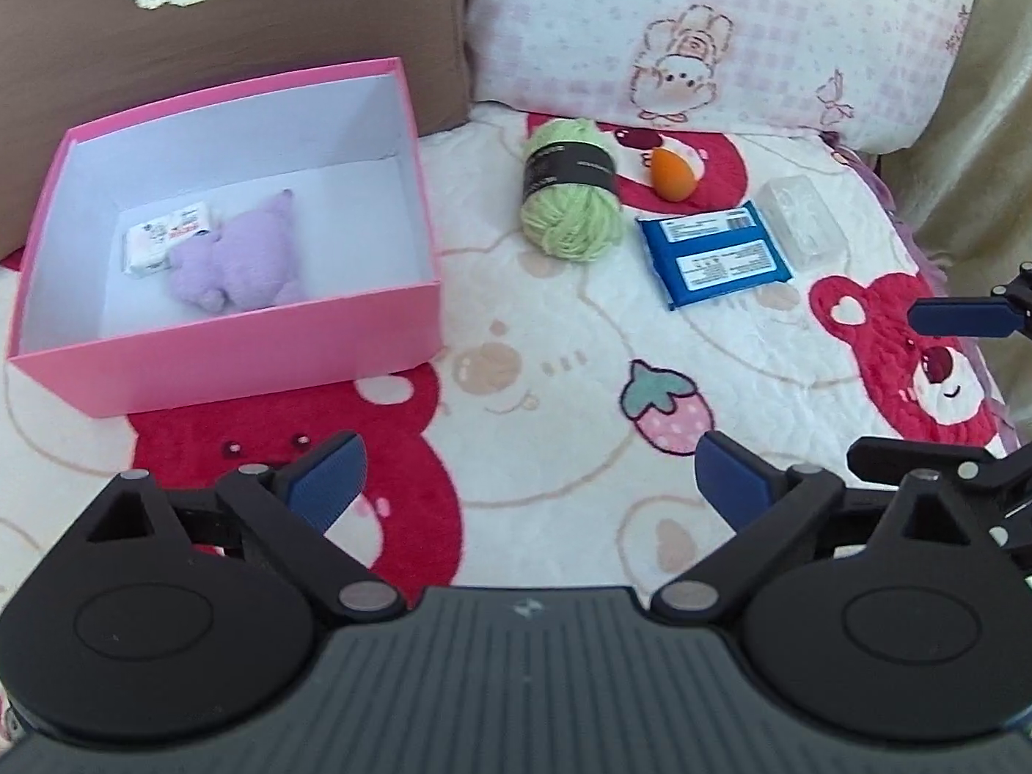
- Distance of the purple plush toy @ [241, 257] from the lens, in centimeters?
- about 35.2 cm
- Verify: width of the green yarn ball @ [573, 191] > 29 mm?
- yes
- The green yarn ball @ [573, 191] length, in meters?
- about 0.114 m
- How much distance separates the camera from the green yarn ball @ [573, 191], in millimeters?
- about 388 mm
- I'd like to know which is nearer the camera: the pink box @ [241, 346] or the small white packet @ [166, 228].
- the pink box
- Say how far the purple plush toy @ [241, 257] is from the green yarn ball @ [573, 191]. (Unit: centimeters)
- about 24.4 cm
